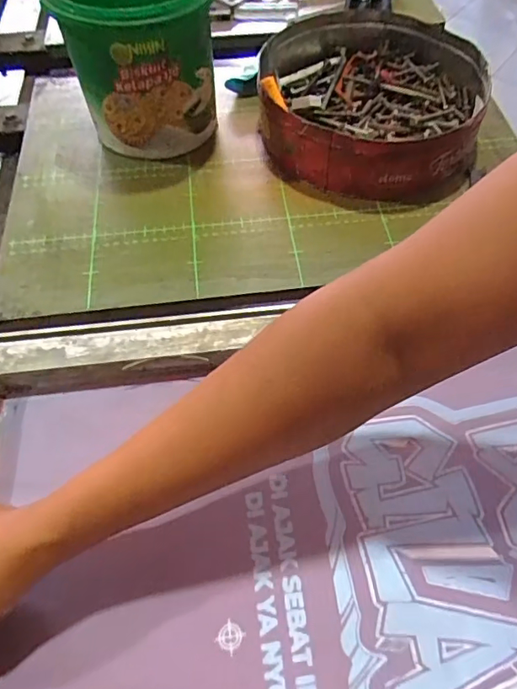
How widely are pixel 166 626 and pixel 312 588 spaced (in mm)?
100

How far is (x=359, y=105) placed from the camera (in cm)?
60.4

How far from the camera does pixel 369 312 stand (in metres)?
0.26

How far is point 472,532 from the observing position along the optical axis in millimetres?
360

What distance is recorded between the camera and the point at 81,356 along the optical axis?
42.9 centimetres

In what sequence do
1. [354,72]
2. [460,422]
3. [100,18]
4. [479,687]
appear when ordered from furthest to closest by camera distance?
1. [354,72]
2. [100,18]
3. [460,422]
4. [479,687]

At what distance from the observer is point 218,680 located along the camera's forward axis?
12.82 inches

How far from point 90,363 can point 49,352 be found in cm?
3.6

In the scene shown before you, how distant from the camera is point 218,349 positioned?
0.43 meters

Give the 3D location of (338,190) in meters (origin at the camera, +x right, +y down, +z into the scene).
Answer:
(0.089, -0.170, 0.557)

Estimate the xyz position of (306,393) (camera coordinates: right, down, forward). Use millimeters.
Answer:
(27, 27, 279)

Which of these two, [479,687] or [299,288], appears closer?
[479,687]

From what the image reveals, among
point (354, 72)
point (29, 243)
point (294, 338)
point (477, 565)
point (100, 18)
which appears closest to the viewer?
point (294, 338)

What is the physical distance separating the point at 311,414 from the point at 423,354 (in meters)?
0.07

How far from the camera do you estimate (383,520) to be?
14.52 inches

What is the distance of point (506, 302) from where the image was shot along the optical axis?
253mm

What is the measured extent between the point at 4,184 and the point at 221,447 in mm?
551

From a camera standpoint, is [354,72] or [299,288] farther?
[354,72]

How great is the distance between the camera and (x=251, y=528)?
0.37 meters

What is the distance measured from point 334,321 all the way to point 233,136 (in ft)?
1.45

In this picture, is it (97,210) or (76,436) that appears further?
(97,210)

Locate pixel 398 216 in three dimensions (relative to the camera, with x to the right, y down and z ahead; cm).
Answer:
(15.3, -13.9, 54.2)

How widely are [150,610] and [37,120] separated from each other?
1.875 feet
